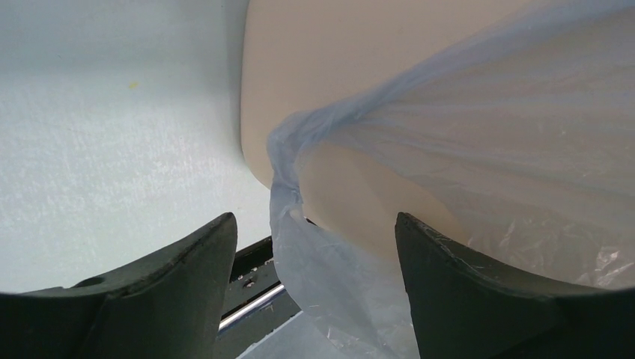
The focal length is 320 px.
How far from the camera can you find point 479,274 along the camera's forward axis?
77 millimetres

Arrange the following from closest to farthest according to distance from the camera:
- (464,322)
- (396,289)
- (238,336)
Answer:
(464,322)
(396,289)
(238,336)

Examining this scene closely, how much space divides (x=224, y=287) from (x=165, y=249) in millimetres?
38

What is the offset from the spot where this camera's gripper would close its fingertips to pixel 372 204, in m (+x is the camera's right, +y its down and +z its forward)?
(0.028, -0.006, 0.009)

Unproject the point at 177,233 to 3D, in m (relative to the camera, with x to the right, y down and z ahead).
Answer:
(-0.113, 0.042, 0.257)

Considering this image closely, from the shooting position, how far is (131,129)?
0.201m

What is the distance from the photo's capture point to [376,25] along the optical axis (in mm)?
151

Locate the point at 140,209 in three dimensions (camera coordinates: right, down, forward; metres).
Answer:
(-0.126, 0.020, 0.226)

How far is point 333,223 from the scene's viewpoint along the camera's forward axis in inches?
6.70

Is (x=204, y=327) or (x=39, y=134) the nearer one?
(x=204, y=327)

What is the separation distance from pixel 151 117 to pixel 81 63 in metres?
0.047

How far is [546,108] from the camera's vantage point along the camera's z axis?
0.391ft

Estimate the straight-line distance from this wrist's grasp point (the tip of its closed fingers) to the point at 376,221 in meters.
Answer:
0.030

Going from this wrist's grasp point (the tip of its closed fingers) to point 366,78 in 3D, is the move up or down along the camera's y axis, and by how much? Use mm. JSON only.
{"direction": "up", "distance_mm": 68}

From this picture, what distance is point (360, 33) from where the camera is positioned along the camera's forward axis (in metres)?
0.157

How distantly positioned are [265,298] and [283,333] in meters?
0.090

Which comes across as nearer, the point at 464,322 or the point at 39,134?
the point at 464,322

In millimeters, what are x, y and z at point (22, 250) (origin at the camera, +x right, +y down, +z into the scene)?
(-172, 41, 185)

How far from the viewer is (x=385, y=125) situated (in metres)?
0.156

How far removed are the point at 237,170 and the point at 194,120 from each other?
6.1 centimetres

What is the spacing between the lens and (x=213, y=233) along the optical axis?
11.6 centimetres

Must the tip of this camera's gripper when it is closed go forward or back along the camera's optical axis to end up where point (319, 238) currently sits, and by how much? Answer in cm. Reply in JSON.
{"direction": "forward", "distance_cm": 2.6}

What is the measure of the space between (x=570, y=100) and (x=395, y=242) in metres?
0.087

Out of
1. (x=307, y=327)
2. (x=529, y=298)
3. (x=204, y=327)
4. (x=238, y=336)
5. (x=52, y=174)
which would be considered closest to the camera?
(x=529, y=298)

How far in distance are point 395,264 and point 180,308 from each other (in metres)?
0.098

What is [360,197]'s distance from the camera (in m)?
0.162

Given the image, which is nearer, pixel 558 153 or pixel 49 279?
pixel 558 153
